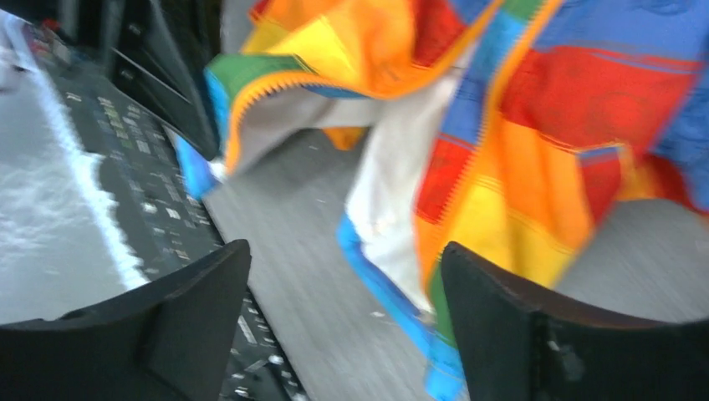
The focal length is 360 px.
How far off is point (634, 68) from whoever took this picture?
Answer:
18.1 cm
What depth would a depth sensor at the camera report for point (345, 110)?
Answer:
28.8 cm
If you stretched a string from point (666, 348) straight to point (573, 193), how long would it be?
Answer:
19.1 cm
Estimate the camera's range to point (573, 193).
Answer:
21.2 cm
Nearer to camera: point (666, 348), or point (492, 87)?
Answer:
point (666, 348)
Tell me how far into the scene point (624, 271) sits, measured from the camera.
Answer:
25.4 cm
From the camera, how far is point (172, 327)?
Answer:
8.6 cm
